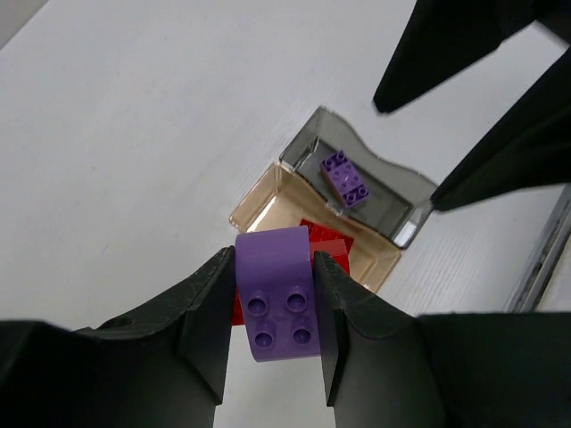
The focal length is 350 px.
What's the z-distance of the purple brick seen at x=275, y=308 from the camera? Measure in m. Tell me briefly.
The purple brick seen at x=275, y=308 is at a depth of 0.147 meters.
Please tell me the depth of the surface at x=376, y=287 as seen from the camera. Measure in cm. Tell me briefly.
Looking through the camera, the surface at x=376, y=287 is about 39.8 centimeters away.
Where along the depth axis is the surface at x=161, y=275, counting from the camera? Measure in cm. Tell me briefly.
The surface at x=161, y=275 is at a depth of 39.5 centimeters.
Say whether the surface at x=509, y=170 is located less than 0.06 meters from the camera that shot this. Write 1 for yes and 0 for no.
0
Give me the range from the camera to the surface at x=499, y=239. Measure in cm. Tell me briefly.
The estimated depth of the surface at x=499, y=239 from the camera is 41.8 centimeters.
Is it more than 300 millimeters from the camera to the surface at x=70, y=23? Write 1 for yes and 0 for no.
1
